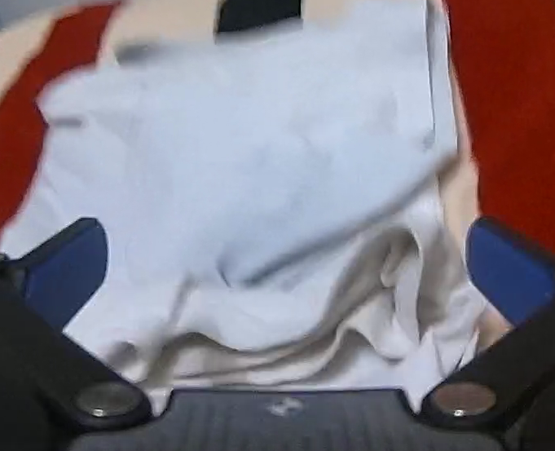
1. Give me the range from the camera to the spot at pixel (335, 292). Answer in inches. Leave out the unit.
7.8
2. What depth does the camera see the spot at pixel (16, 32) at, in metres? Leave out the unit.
0.621
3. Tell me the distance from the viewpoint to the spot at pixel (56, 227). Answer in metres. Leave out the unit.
0.340
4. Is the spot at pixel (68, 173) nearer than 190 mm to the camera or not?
no
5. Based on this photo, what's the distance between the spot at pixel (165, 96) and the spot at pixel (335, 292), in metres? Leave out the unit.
0.248
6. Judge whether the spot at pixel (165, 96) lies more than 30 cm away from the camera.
yes
